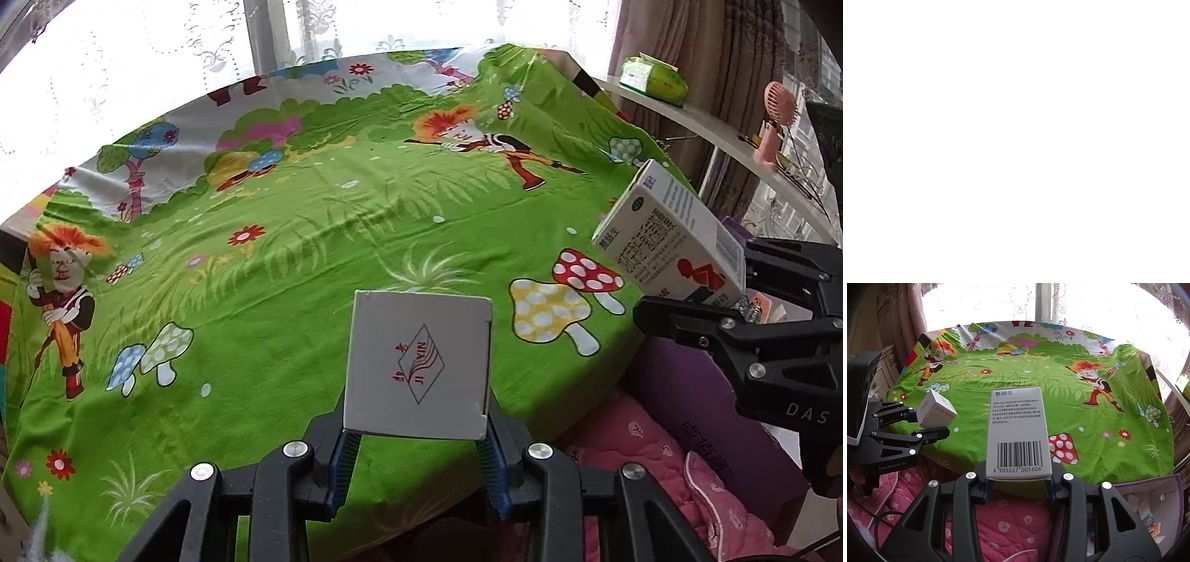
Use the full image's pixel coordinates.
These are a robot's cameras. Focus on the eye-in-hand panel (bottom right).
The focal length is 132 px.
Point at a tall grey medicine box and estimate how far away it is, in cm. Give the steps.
Pixel: (1018, 433)
Opposite edges: (987, 434), (1048, 435)
Size in pixels = √((1048 − 987)² + (435 − 434)²) = 61 px
True size ≈ 3.8 cm
Distance = focal length × true size / size in pixels = 132 × 3.8 / 61 = 8.2 cm
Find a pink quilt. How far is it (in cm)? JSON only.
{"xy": [1009, 521], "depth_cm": 16.0}
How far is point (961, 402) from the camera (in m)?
0.276
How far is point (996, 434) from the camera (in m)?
0.082
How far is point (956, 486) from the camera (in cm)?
6.4
